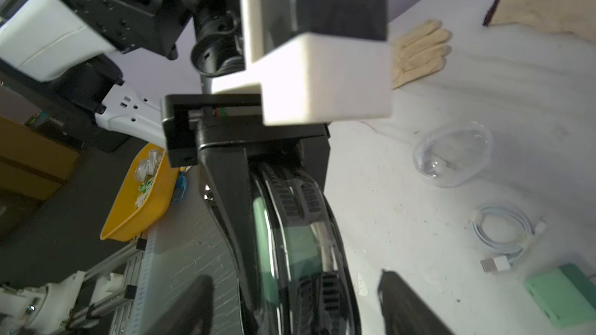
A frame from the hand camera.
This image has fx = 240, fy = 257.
How far to the side of the end effector does the mint-green charger at pixel [566, 295] lie?
right: 0.257 m
Describe the move, relative to the hand, that would put the fingertips at the case at pixel [301, 304].
right: 0.003 m / down: 0.017 m / forward: 0.004 m
If I want the jaws centered on the mint-green charger at pixel [566, 295] vertically in the wrist view, how far up or down do I go?
down: 0.128 m
0.16 m forward along the gripper axis — would that still leave it short of the mint-green charger at pixel [566, 295]?
no
